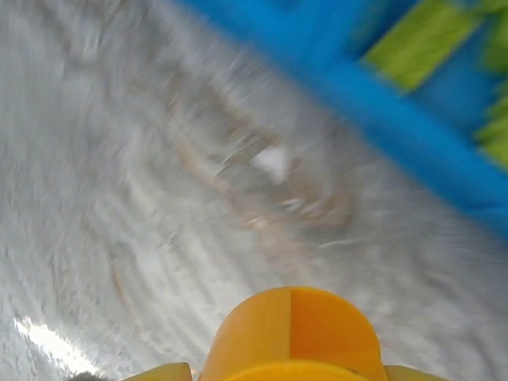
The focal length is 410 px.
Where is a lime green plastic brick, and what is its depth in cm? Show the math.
Position in the image: (440, 23)
Endpoints: (401, 19), (443, 60)
Size in the image = √((443 − 401)² + (60 − 19)²) = 59 px
Actual size ≈ 3.2 cm
Depth = focal length × actual size / size in the image = 410 × 3.2 / 59 = 22.2 cm
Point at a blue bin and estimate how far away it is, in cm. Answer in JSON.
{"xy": [316, 25], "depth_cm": 17.5}
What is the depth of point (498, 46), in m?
0.226
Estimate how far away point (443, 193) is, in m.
0.213
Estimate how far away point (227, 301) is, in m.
0.230
